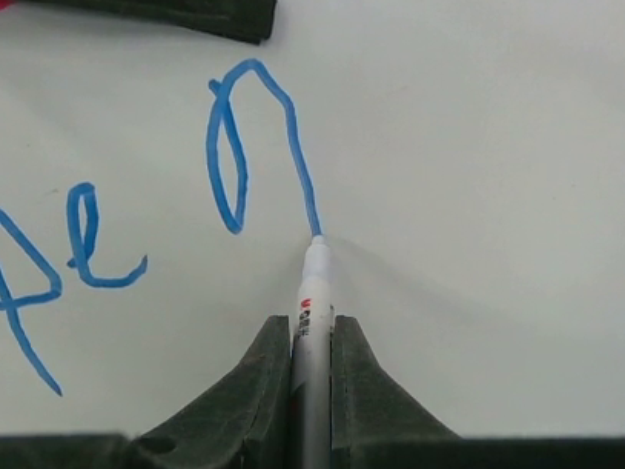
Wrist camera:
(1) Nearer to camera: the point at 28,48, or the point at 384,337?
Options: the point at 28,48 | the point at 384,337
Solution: the point at 28,48
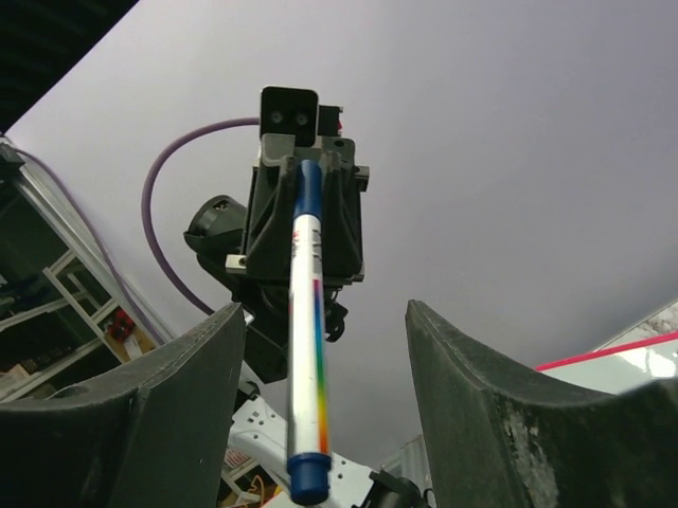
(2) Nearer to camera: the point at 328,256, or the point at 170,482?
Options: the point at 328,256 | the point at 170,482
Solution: the point at 170,482
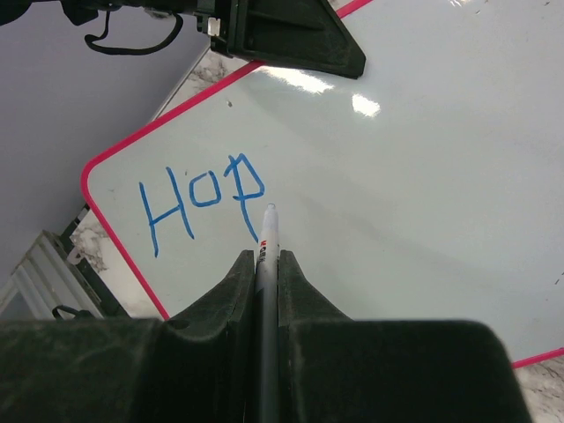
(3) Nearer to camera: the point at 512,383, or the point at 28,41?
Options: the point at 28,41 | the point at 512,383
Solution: the point at 512,383
